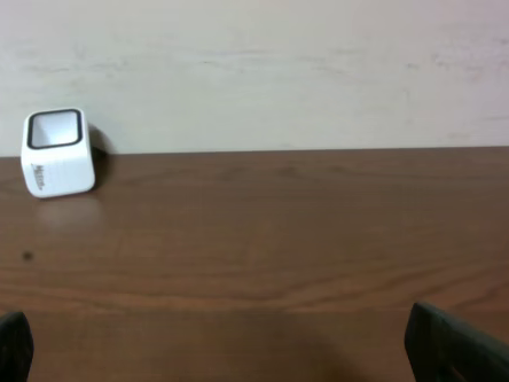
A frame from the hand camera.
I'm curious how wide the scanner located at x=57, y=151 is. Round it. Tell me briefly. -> The real width of the scanner located at x=57, y=151 is roughly 9 cm.
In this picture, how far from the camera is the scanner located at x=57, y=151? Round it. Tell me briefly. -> The scanner located at x=57, y=151 is at a depth of 48 cm.
